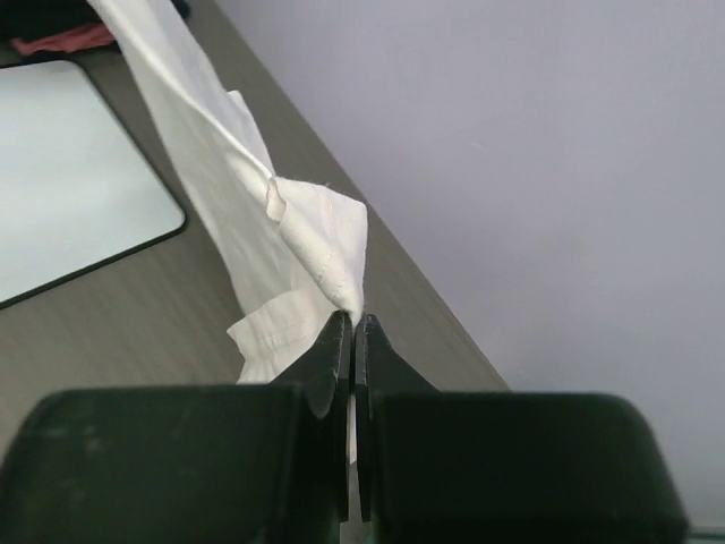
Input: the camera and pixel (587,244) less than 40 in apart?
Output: Yes
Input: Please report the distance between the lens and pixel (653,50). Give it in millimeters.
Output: 360 mm
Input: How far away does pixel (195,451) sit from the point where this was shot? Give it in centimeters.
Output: 3.2 cm
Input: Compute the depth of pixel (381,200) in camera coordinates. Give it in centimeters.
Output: 68.0 cm
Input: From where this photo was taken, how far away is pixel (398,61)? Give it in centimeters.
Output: 55.1 cm
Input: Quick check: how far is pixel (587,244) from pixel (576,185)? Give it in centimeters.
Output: 6.5 cm
